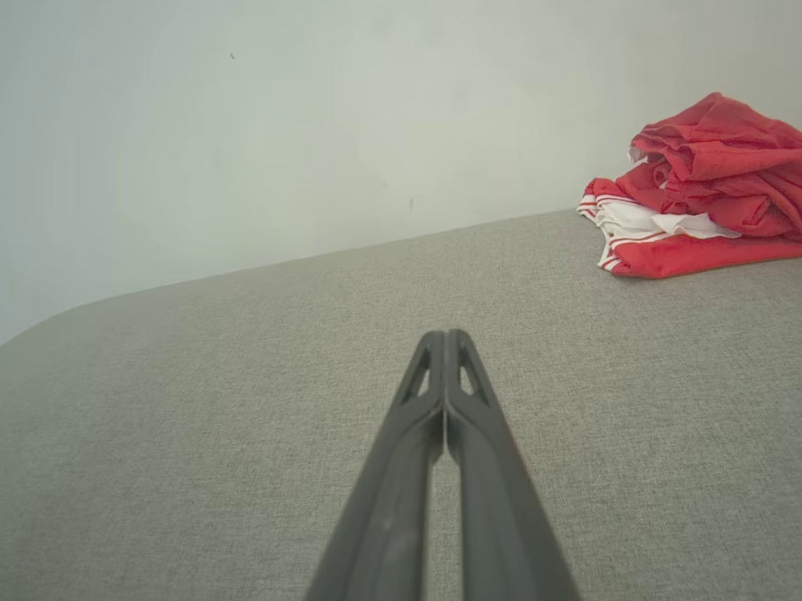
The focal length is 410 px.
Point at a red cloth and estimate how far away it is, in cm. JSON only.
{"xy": [784, 190], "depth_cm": 27.6}
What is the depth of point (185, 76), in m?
0.56
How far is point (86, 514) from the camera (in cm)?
23.1
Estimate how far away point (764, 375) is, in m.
0.21
